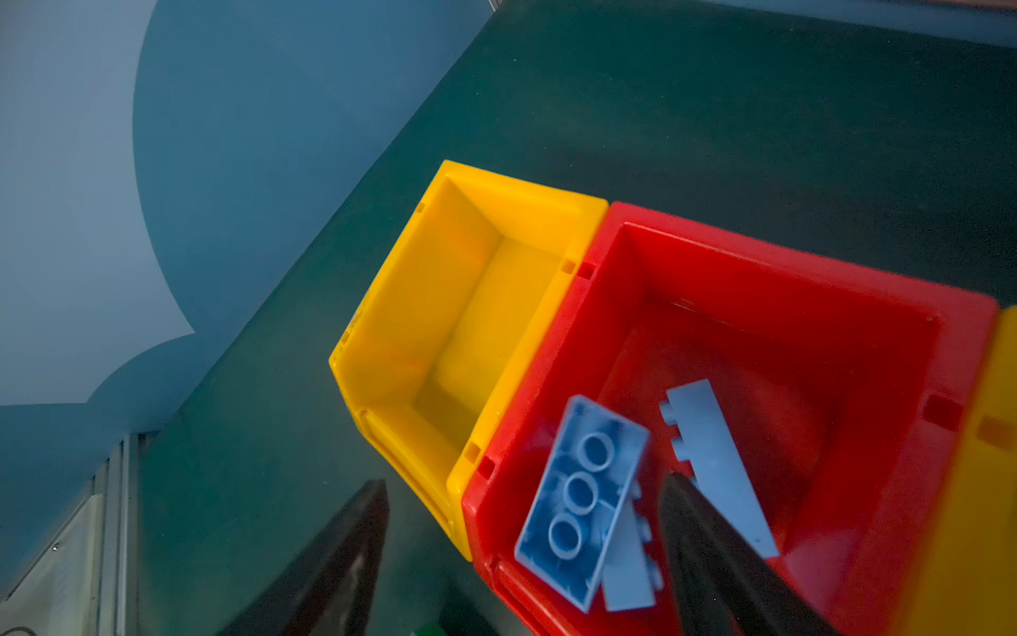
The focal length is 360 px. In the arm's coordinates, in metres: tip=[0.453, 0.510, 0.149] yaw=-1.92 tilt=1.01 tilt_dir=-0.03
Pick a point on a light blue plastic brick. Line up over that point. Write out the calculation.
Light blue plastic brick: at (598, 447)
Spot straight below the gripper: (578, 495)
Offset right in the image ~ 0.010 m
Offset up in the image ~ 0.017 m
Image right, in the arm's axes = (cos(yaw), sin(yaw)) = (cos(-1.92), sin(-1.92)) = (-0.342, -0.940)
Image up, in the arm's axes = (-sin(yaw), cos(yaw)) = (0.940, -0.342)
Move = offset right * image right + offset up * image up = 0.010 * (-0.342, -0.940) + 0.017 * (0.940, -0.342) = (0.013, -0.015) m
New position = tip + move = (0.453, 0.510) + (0.013, -0.015) = (0.466, 0.495) m
Distance to move = sqrt(0.013**2 + (-0.015)**2) = 0.01985 m
Lined up to begin with (within 0.02 m)? 0.01985 < 0.02, so yes
